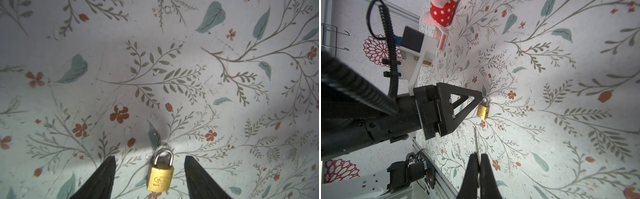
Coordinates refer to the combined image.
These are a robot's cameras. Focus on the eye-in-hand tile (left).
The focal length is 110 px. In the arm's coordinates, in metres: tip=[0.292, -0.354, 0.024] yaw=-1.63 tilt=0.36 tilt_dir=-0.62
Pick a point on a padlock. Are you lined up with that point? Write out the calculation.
Padlock: pixel (161, 174)
Where the gripper would land: (145, 148)
Gap right in the picture ≈ 0.014 m
Gap up in the picture ≈ -0.021 m
Picture right, in the arm's axes = (cos(yaw), sin(yaw)) = (cos(-1.63), sin(-1.63)) = (-0.059, -0.998)
Picture up, in the arm's axes = (-sin(yaw), cos(yaw)) = (0.998, -0.059)
Move = gap right × picture right + gap up × picture up = 0.014 × (-0.059, -0.998) + (-0.021) × (0.998, -0.059) = (-0.022, -0.013) m
Goal = tip + move = (0.292, -0.354) + (-0.022, -0.013) = (0.270, -0.367) m
Distance to move = √((-0.022)² + (-0.013)²) = 0.026 m
Lined up (within 0.02 m)? 0.026 ≥ 0.02, so no
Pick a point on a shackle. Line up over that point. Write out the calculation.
Shackle: pixel (164, 150)
Where the gripper would land: (145, 148)
Gap right in the picture ≈ 0.019 m
Gap up in the picture ≈ -0.004 m
Picture right, in the arm's axes = (cos(yaw), sin(yaw)) = (cos(-1.63), sin(-1.63)) = (-0.059, -0.998)
Picture up, in the arm's axes = (-sin(yaw), cos(yaw)) = (0.998, -0.059)
Move = gap right × picture right + gap up × picture up = 0.019 × (-0.059, -0.998) + (-0.004) × (0.998, -0.059) = (-0.005, -0.019) m
Goal = tip + move = (0.292, -0.354) + (-0.005, -0.019) = (0.287, -0.373) m
Distance to move = √((-0.005)² + (-0.019)²) = 0.01965 m
Lined up before moving (within 0.02 m)? 0.01965 < 0.02, so yes
